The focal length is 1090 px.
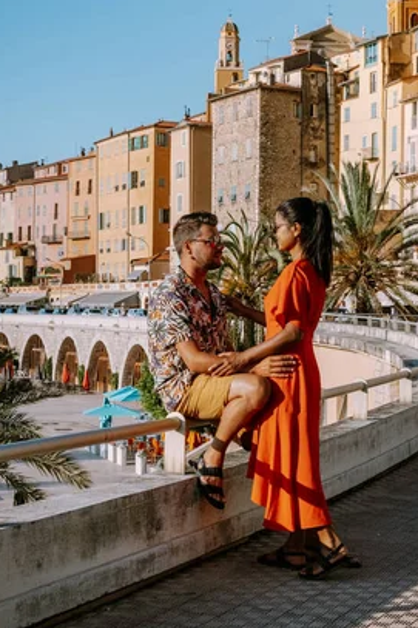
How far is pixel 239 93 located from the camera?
259 ft

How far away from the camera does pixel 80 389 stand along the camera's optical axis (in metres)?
65.2

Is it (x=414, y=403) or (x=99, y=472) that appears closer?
(x=414, y=403)

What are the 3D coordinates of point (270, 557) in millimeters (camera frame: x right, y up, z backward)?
(327, -1290, -5783)

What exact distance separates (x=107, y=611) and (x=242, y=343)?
28.3 m

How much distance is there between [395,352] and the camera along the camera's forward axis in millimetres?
22151

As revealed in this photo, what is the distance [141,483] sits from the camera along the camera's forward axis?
218 inches

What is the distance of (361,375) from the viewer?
27450mm

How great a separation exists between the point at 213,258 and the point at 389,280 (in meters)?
27.9

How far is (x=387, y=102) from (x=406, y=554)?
232 ft

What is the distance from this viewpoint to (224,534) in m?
6.15

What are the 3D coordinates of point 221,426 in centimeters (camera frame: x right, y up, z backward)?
(6, -57, -552)

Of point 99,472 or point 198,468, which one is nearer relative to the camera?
point 198,468

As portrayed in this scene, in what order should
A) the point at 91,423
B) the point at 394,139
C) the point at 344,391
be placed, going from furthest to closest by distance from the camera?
1. the point at 394,139
2. the point at 91,423
3. the point at 344,391

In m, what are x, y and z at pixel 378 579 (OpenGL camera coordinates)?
(0.87, -1.36, -5.60)

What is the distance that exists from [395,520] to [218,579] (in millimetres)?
2053

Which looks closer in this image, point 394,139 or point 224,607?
point 224,607

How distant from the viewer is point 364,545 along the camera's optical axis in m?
6.43

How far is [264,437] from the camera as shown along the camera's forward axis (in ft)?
18.1

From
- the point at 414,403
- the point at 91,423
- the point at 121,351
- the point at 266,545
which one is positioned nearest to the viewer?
the point at 266,545

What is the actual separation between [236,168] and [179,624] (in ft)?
246

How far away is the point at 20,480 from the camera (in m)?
14.3

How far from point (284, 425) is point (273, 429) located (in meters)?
0.06
